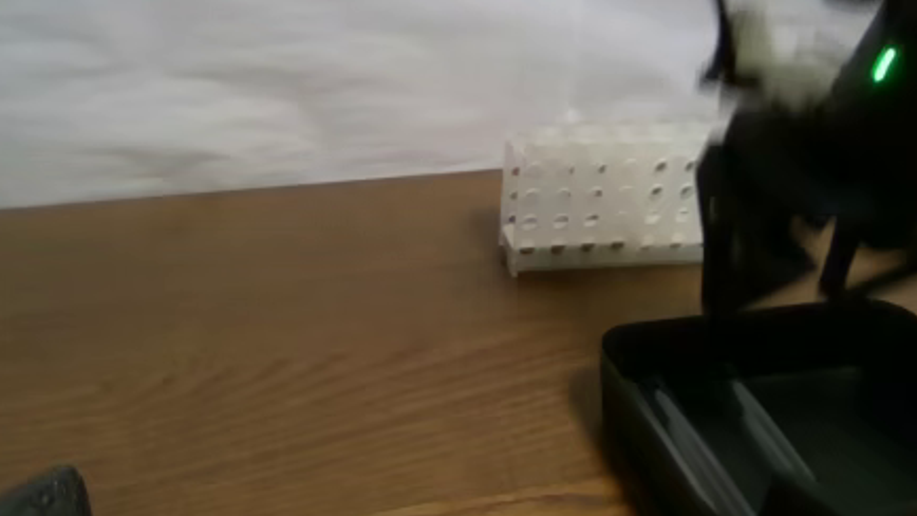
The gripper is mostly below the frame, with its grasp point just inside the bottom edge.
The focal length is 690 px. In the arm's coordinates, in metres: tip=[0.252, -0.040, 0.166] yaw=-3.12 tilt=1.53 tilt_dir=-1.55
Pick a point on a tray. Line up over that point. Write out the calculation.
Tray: pixel (856, 428)
Spot straight below the gripper: below the image
Gap right in the image ≈ 0.222 m
Gap up in the image ≈ 0.206 m
Image right, in the arm's axes = (cos(yaw), sin(yaw)) = (cos(-3.12), sin(-3.12)) = (-1.000, -0.022)
Image up, in the arm's axes = (-sin(yaw), cos(yaw)) = (0.022, -1.000)
Move = gap right · image right + gap up · image up = 0.222 · (-1.000, -0.022) + 0.206 · (0.022, -1.000) = (-0.217, -0.211) m
Goal = tip + move = (0.252, -0.040) + (-0.217, -0.211) = (0.035, -0.251) m
Distance to move = √((-0.217)² + (-0.211)²) = 0.303 m
Lined up before moving (within 0.02 m)? 0.303 ≥ 0.02, so no
